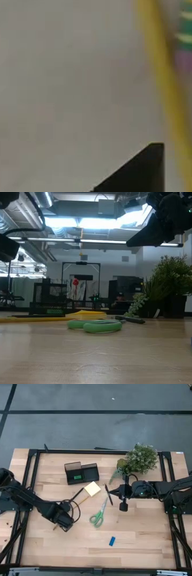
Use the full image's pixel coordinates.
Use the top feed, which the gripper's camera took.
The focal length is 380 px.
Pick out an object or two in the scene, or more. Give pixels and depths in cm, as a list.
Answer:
- pencil (164, 80): 11.9 cm

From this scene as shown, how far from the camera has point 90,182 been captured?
13.8 cm

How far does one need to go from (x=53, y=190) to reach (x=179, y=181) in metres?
0.047

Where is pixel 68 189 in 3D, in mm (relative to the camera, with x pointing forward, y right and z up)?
(141, -9, -34)

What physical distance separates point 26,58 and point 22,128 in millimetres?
25

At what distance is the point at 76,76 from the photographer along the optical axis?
0.422 feet

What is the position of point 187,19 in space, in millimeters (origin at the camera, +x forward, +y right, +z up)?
(113, 28, 24)

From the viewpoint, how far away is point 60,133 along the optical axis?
0.136 m

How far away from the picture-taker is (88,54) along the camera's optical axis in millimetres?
126

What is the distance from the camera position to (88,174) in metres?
0.137

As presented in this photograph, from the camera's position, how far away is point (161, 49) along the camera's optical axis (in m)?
0.116

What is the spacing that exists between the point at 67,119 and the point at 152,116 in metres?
0.029

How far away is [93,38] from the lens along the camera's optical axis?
12.4cm

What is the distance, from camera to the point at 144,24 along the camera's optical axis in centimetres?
11.6
